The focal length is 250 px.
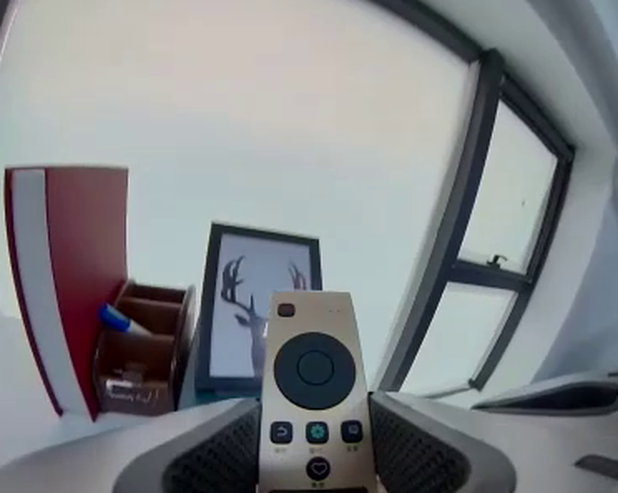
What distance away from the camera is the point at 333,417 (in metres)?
0.082

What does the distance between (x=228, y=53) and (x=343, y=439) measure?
0.826m

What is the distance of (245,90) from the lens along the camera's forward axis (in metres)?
0.635

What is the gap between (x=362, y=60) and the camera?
702 millimetres

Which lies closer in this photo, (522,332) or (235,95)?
(235,95)

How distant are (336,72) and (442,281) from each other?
2.729 feet

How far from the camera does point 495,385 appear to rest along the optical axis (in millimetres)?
1281

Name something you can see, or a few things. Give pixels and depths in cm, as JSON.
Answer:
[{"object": "remote", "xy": [313, 419], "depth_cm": 8.1}]

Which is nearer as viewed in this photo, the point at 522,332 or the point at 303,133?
the point at 303,133

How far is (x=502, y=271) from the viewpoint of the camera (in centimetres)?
112.0

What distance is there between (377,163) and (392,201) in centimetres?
14.6

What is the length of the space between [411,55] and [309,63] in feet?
1.236

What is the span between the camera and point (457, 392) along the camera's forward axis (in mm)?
1353

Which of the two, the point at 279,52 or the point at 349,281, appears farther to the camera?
the point at 349,281

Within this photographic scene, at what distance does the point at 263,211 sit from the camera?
2.431ft

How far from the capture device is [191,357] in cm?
26.2

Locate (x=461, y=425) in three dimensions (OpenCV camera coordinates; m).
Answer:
(0.043, 0.049, 0.053)

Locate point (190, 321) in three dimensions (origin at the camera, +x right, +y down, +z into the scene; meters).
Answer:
(-0.159, 0.097, 0.306)
